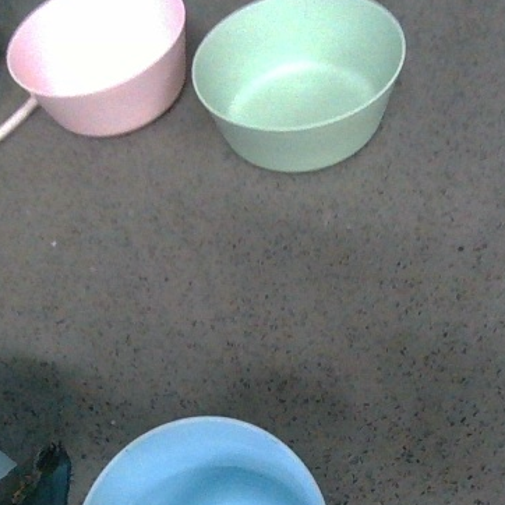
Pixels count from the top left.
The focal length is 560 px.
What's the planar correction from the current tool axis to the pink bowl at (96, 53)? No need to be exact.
11 cm to the left, 4 cm up
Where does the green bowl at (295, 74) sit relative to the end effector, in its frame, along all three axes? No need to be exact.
3 cm to the right, 3 cm up, 32 cm forward
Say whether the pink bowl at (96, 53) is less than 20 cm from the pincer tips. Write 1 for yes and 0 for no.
0
